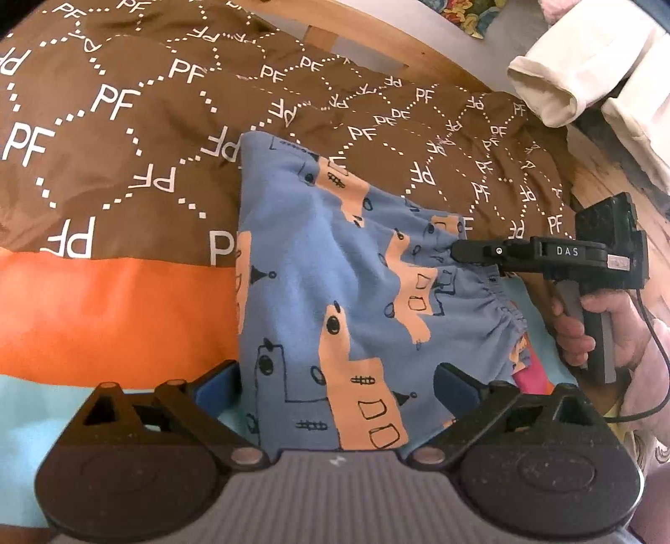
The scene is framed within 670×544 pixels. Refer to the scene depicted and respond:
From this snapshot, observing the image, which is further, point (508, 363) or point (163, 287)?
point (508, 363)

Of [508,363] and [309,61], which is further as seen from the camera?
[309,61]

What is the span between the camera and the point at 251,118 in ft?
0.72

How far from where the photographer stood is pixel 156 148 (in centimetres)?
17.3

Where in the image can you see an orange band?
(105, 310)

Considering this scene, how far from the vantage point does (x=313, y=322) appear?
0.14 metres

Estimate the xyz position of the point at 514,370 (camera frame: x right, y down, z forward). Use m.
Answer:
(0.134, 0.061, 0.204)

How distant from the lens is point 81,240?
12.3 centimetres

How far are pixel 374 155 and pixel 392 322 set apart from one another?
0.18m

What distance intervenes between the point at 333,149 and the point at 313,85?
0.14m

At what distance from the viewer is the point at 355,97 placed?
0.37 metres

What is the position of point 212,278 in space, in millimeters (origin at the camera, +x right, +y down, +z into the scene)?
(-71, -6, 163)

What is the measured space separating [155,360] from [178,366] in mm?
11

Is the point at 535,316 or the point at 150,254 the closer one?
the point at 150,254

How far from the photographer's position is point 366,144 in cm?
28.6

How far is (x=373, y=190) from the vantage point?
0.21m

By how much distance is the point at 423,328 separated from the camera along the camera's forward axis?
177 mm

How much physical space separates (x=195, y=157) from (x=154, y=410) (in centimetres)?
19.0
